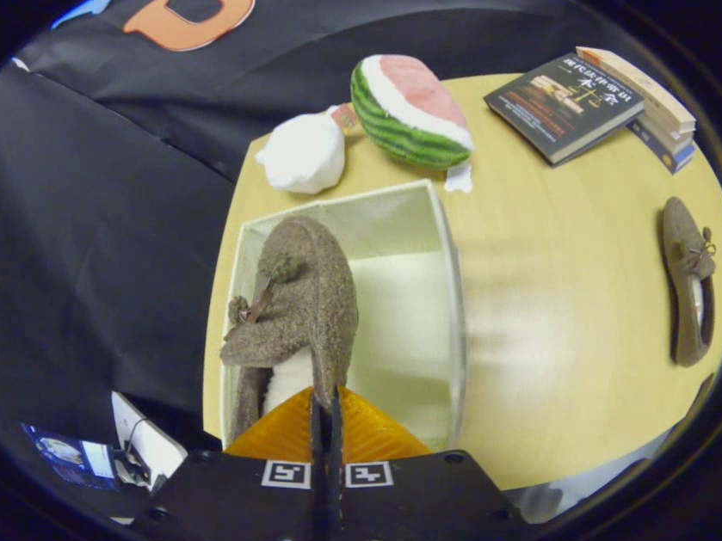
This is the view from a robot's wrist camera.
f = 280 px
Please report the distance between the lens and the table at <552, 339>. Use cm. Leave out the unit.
25.4
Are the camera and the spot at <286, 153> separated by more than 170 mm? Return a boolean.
true
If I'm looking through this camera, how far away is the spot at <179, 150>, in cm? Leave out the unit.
66.6
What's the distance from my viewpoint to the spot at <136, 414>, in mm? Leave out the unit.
520
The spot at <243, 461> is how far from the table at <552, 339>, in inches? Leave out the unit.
12.7
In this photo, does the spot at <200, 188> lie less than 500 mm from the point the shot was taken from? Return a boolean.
false
